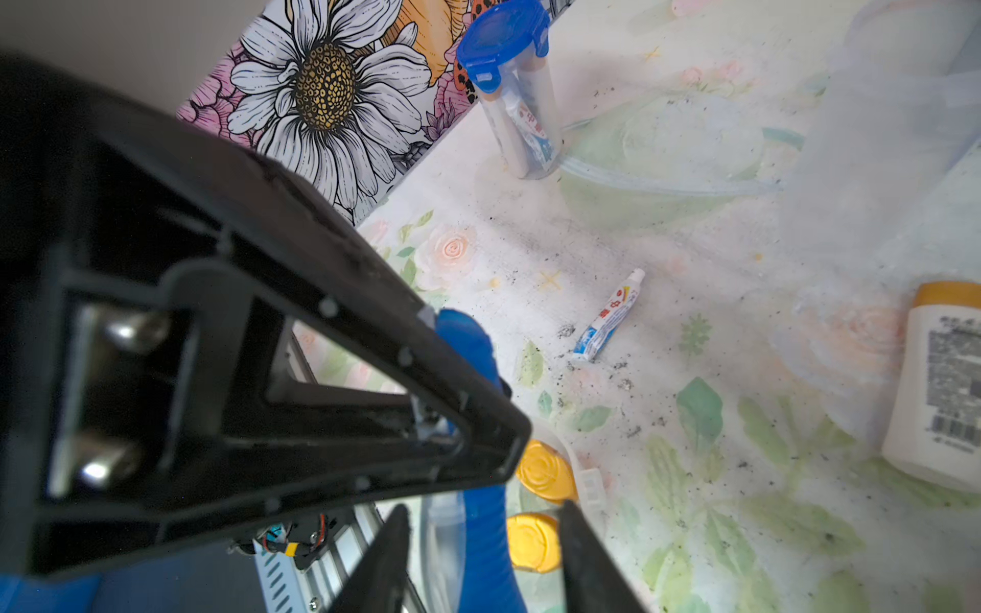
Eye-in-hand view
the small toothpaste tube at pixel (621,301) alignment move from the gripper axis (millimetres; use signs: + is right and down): [+123, +35]
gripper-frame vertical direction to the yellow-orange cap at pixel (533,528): down
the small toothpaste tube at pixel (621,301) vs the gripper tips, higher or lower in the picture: higher
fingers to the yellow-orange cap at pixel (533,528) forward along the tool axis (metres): 0.043
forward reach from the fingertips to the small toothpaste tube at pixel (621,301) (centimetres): 21.9
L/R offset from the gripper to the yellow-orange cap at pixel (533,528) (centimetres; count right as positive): +2.4
